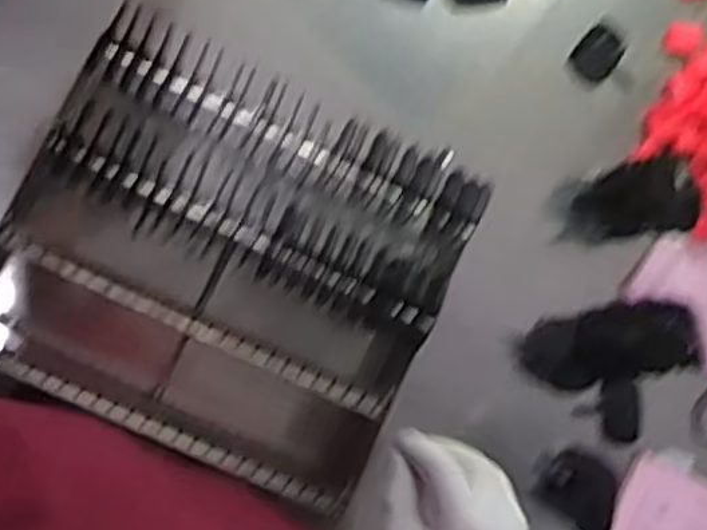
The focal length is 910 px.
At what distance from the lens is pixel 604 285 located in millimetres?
818

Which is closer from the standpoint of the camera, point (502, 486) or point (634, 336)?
point (502, 486)

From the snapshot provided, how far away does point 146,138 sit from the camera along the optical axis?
0.601m

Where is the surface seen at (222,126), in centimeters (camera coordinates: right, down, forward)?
(-9.0, -9.5, 61.9)

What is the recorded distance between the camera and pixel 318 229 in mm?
640

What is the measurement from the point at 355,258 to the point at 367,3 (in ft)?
0.744

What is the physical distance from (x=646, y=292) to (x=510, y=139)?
171mm

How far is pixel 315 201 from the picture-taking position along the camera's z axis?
638 millimetres

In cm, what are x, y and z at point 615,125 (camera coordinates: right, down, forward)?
(22.7, -12.2, 80.5)

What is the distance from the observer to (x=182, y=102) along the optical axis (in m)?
0.611

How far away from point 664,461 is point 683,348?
0.099 m

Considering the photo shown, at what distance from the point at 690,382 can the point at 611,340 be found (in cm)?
8.6

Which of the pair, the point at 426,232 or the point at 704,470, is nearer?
the point at 426,232

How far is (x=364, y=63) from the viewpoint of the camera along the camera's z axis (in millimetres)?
741

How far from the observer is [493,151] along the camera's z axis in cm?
78.0

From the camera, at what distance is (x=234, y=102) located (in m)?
0.624

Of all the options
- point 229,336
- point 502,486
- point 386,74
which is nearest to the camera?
point 502,486

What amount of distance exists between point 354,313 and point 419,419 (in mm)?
136

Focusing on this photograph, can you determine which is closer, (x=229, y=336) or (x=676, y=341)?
(x=229, y=336)

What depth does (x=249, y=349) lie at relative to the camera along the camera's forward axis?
0.651 metres

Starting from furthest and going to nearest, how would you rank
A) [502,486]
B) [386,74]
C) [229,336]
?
[386,74] > [229,336] > [502,486]

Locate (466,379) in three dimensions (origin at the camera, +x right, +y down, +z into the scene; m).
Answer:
(0.092, 0.094, 0.754)

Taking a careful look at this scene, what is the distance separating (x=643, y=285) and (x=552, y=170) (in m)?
0.124
